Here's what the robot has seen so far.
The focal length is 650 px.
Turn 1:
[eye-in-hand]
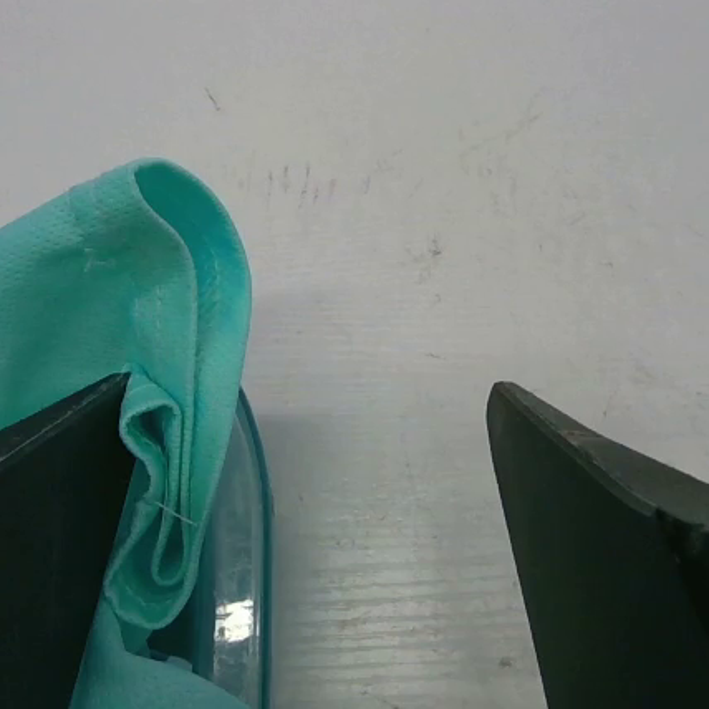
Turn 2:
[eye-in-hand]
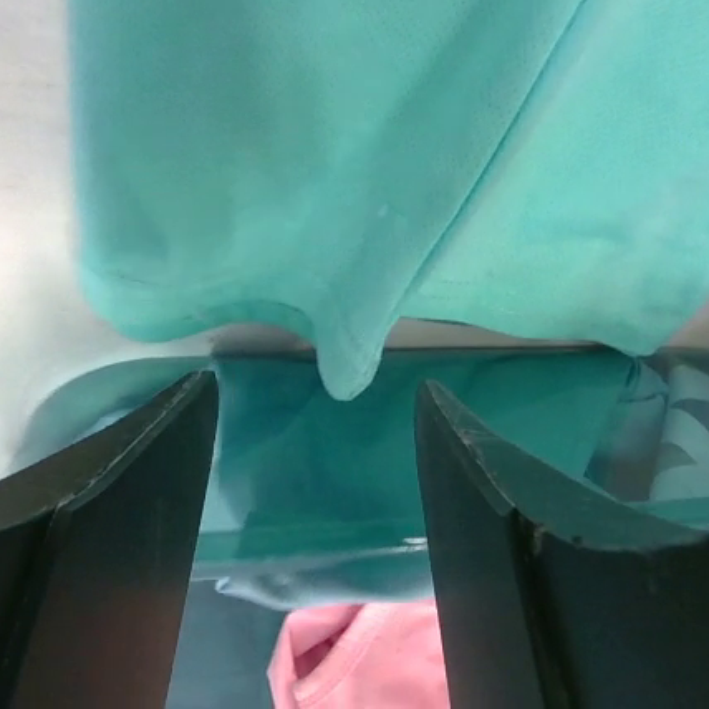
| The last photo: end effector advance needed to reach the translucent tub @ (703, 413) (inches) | 1.7 |
